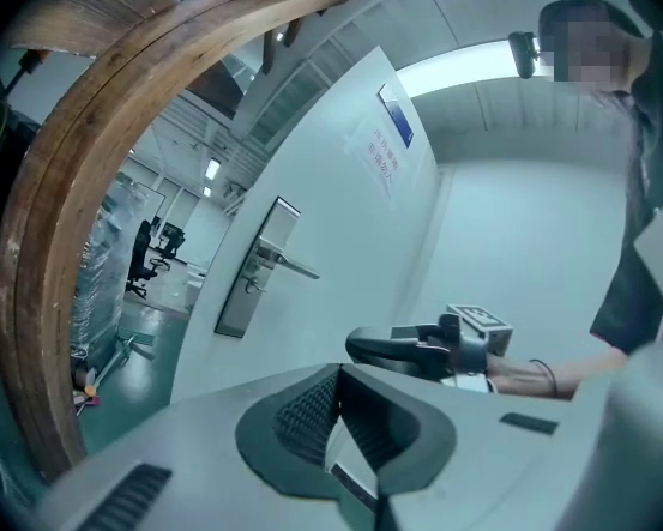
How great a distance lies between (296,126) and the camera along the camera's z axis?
0.388m

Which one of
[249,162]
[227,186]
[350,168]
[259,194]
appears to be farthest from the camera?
[227,186]

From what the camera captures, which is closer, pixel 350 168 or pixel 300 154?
pixel 300 154

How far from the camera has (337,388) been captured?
96mm

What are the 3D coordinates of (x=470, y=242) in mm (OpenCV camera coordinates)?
(753, -130, 834)

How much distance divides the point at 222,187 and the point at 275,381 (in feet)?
17.415

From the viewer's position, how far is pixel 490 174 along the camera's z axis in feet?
2.795

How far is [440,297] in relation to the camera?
0.844m

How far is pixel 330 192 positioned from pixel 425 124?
149.3cm

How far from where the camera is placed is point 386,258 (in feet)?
2.496

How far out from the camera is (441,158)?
3.729 feet

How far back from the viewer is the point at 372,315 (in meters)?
0.772

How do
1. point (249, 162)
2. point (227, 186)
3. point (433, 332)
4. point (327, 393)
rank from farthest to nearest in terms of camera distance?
point (227, 186), point (249, 162), point (433, 332), point (327, 393)

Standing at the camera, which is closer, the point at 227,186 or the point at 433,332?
the point at 433,332

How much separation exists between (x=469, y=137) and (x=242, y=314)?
1823mm

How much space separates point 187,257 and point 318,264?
549.2cm

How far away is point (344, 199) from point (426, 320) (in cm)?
73.5

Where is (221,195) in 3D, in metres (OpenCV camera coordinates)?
(-2.945, -1.875, 4.287)

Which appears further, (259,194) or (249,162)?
(249,162)

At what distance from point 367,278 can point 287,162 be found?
0.487 meters

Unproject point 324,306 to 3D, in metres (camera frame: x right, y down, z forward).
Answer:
(-0.023, 0.130, 0.566)

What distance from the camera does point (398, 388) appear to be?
0.223ft

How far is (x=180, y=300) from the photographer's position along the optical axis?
3.213 metres
